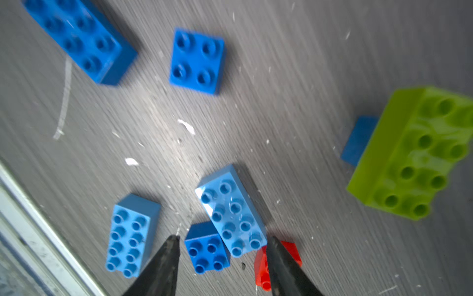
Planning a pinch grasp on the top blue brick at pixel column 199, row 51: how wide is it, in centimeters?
3.2 centimeters

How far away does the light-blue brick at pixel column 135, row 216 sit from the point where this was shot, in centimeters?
13.6 centimeters

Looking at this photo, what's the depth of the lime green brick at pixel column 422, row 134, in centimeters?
8.1 centimeters

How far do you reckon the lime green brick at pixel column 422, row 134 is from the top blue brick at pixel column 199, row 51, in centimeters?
12.5 centimeters

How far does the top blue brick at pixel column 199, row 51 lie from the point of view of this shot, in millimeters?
102 millimeters

